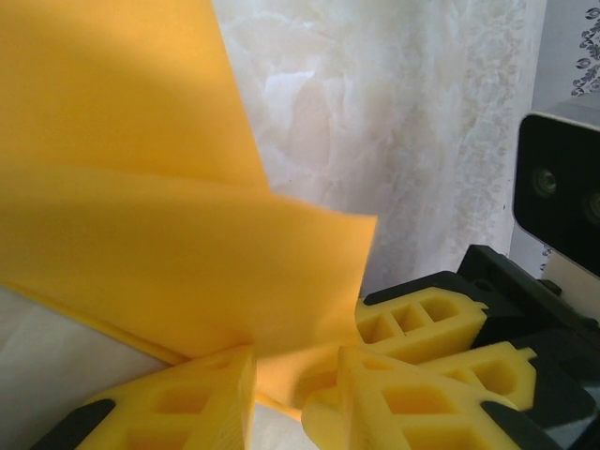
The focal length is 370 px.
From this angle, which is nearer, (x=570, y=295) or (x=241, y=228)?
(x=241, y=228)

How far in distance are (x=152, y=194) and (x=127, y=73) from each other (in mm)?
21

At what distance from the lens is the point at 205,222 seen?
0.074 metres

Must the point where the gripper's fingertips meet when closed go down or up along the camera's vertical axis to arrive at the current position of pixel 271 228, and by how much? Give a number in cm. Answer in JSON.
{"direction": "up", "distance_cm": 3.4}

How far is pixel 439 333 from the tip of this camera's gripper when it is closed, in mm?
40

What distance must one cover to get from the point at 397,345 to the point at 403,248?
0.093m

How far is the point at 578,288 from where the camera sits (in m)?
0.111

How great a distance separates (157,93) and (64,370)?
0.052m

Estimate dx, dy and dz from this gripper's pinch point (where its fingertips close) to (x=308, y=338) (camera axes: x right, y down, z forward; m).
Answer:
(0.003, -0.005, 0.003)

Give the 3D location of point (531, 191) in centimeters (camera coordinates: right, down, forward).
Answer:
(7.3, -1.1, 11.3)

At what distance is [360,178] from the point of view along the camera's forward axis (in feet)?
0.451

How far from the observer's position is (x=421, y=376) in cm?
7.3

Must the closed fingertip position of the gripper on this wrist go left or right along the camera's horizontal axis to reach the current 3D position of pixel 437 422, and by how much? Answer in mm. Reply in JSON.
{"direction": "right", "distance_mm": 22}

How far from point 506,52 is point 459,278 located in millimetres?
274

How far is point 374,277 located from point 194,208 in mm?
108

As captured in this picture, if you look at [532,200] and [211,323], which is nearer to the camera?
[211,323]

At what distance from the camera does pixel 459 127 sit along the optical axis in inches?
8.97

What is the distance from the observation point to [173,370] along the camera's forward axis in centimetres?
7.5

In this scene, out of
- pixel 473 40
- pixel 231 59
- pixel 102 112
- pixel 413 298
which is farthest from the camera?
pixel 473 40

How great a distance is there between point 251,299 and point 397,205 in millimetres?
106

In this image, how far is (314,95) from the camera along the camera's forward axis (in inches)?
4.21

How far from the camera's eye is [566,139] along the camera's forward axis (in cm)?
9.4

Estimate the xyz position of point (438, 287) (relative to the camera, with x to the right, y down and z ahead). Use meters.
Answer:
(0.045, 0.018, 0.115)

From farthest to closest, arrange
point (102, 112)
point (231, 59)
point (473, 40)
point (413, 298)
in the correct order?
point (473, 40) → point (413, 298) → point (231, 59) → point (102, 112)

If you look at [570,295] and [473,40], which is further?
[473,40]

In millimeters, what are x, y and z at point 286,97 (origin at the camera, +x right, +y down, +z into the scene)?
(-2, -35, 98)

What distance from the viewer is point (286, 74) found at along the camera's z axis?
9.6 cm
